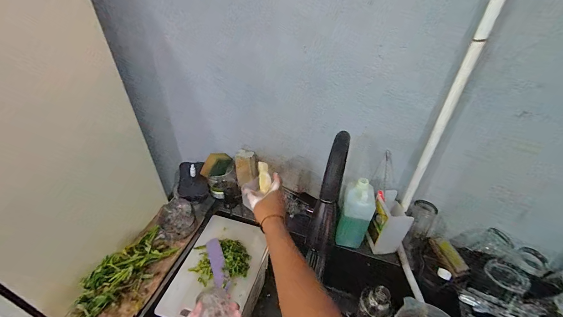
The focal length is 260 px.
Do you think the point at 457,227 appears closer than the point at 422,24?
No

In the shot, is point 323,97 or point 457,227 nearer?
point 323,97

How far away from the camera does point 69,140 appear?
60.2cm

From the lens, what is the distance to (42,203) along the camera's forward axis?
0.59 meters

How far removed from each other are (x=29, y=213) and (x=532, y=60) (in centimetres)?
107.9

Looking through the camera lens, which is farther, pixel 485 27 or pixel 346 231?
pixel 346 231

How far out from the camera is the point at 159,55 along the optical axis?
0.75 metres

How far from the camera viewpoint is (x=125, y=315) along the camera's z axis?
1.953 ft

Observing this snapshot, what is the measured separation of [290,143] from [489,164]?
1.671 feet

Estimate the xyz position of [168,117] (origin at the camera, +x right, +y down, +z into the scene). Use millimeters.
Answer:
(-369, -134, 847)

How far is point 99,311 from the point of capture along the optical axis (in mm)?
594

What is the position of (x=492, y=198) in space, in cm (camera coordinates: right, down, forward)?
(54.9, 10.5, 67.6)

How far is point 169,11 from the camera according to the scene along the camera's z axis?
679mm

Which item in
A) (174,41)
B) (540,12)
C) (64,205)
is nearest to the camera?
(540,12)

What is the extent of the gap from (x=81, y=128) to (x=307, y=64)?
552 mm

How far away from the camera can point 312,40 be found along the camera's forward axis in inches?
23.05

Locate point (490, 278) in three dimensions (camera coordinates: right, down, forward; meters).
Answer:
(0.505, 0.290, 0.628)

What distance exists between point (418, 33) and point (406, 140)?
248 millimetres

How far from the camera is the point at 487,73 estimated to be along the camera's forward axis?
50.9cm

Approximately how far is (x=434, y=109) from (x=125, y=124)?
2.465 ft

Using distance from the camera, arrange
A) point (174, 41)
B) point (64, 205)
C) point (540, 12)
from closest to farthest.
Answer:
point (540, 12), point (64, 205), point (174, 41)

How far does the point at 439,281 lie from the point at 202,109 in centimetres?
83.2

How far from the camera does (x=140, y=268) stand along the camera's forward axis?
2.190 feet
